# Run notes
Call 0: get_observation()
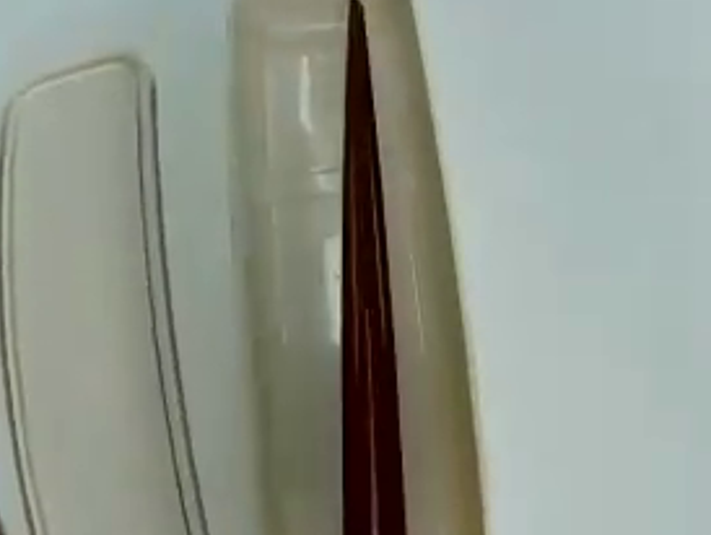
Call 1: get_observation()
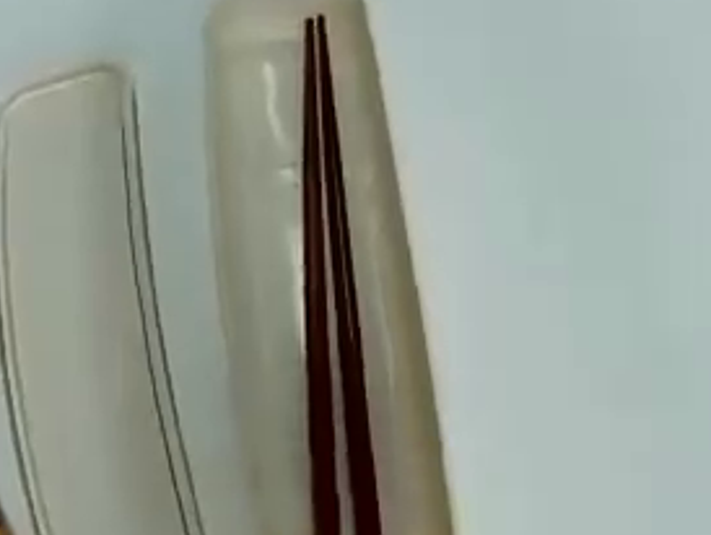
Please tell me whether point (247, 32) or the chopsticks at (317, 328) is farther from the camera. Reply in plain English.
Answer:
Point (247, 32) is farther.
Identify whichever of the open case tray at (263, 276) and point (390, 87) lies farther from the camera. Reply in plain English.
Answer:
The more distant is point (390, 87).
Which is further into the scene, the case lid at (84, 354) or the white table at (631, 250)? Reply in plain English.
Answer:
The white table lies farther out.
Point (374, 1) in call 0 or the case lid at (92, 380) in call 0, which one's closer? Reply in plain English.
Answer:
The nearer one is the case lid at (92, 380) in call 0.
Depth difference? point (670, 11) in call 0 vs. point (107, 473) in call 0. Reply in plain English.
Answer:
Point (670, 11) in call 0 sits 0.05 metres further back.
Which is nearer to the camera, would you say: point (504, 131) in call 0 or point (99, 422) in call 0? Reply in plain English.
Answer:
The closer one is point (99, 422) in call 0.
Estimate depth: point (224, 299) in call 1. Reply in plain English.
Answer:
The camera is 0.16 metres from point (224, 299) in call 1.
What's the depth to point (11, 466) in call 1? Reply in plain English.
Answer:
The depth is 0.14 metres.
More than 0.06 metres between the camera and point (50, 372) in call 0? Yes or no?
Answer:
Yes
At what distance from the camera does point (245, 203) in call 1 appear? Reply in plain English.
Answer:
Approximately 0.16 metres.
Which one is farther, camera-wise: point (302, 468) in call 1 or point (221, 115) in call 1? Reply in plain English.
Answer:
My answer is point (221, 115) in call 1.
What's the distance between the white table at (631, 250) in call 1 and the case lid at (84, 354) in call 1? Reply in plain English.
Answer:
Around 0.19 metres, point to point.
